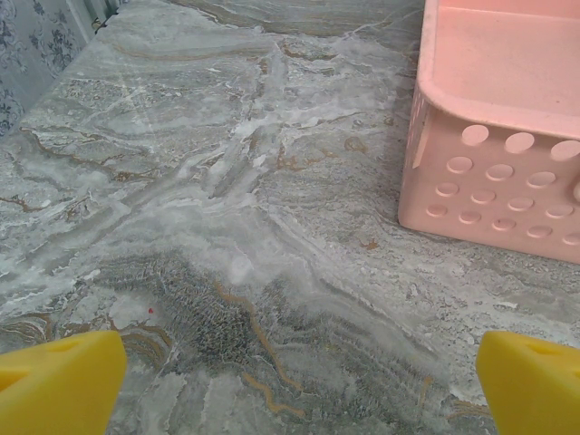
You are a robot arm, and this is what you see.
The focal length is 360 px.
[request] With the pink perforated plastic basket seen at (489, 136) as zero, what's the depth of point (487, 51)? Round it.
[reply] by 16 cm
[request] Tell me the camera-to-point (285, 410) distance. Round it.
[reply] Point (285, 410) sits about 14 cm away.
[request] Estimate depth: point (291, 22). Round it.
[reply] Roughly 33 cm from the viewpoint.
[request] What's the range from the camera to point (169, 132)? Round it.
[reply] 24 cm, roughly.
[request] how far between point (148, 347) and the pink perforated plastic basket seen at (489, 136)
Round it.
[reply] That's roughly 16 cm.
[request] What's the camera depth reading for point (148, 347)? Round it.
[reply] Its depth is about 15 cm.
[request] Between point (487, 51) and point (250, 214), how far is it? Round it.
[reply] Somewhere around 24 cm.
